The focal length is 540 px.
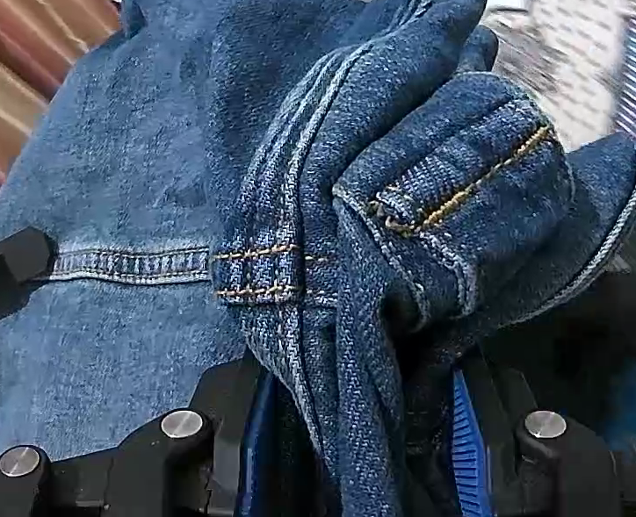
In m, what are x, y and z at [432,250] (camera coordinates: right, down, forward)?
(0.018, -0.001, 0.085)

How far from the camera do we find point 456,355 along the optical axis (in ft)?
0.308

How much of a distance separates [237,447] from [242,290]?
0.089 ft

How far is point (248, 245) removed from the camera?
0.304ft

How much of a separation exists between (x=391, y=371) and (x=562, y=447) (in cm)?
2.9

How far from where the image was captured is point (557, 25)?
1.409ft

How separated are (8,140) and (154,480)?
169.3 cm

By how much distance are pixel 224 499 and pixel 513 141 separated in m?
0.076

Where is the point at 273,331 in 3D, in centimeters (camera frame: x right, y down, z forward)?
(-0.7, 1.2, 8.9)

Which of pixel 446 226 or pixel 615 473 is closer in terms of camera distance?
pixel 615 473

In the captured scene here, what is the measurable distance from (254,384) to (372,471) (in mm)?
25

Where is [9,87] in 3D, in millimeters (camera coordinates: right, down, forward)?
(-953, -488, 1398)

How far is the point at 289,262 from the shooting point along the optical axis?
8.9 cm

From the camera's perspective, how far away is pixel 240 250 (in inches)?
3.67

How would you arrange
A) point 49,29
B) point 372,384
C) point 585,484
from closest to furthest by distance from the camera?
point 585,484, point 372,384, point 49,29

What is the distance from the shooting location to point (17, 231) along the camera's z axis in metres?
0.189

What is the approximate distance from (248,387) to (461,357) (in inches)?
1.50

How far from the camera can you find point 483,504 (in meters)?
0.067

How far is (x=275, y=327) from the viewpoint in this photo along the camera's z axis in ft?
0.291

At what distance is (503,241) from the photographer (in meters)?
0.089

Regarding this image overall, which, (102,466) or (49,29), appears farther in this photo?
(49,29)

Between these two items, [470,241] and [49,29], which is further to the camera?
[49,29]

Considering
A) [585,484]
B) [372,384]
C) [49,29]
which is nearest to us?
[585,484]
